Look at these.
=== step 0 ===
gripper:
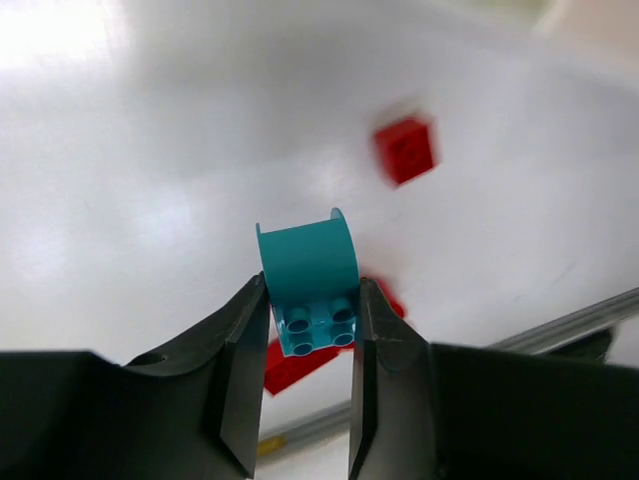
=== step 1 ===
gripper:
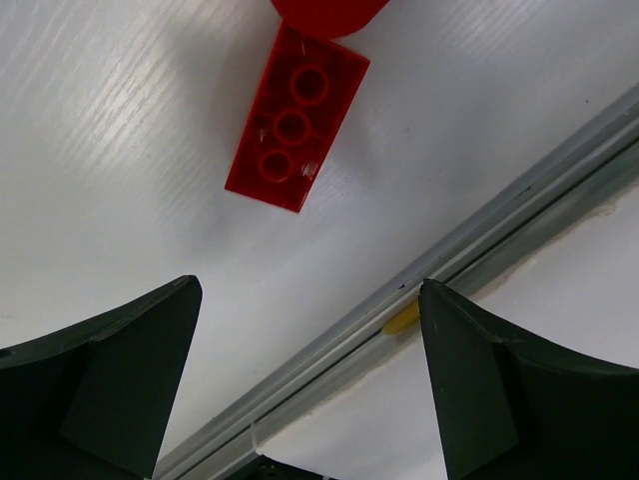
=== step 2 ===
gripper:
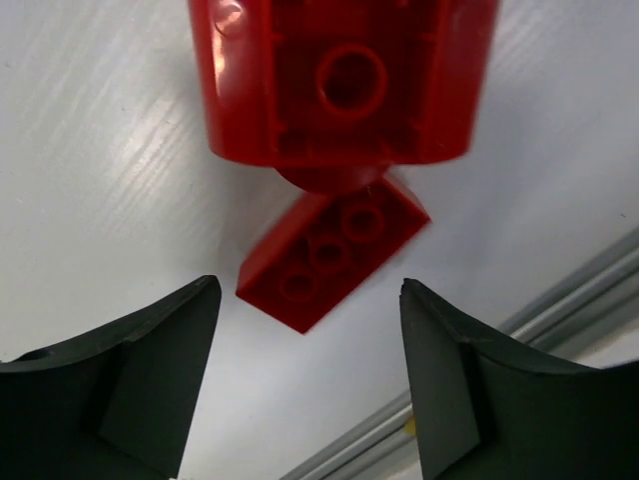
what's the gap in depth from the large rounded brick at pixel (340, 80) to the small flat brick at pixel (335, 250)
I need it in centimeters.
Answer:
5.6 cm
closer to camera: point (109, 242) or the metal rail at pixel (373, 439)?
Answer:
point (109, 242)
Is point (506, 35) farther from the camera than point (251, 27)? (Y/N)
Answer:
Y
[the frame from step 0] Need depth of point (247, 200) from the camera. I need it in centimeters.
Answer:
24.0 cm
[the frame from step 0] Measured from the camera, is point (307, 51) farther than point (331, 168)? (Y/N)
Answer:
N
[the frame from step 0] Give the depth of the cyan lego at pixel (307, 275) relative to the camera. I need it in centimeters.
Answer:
13.0 cm
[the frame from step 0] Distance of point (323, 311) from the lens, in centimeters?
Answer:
10.7 cm
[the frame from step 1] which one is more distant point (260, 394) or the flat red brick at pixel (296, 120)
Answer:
point (260, 394)
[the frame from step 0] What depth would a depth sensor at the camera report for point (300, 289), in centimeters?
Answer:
13.0 cm
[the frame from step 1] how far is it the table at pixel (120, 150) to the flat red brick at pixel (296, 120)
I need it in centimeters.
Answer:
7.7 cm
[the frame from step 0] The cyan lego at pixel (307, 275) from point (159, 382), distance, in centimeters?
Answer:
9.1 cm
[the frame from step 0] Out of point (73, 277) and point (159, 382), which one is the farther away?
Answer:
point (73, 277)
